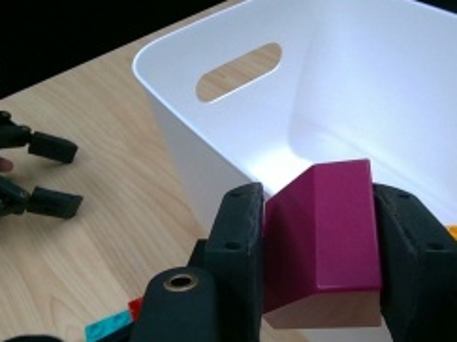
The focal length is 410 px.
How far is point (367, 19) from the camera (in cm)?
30.6
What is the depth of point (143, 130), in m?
0.443
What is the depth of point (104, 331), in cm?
26.9
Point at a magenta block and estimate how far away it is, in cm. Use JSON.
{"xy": [320, 235], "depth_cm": 9.0}
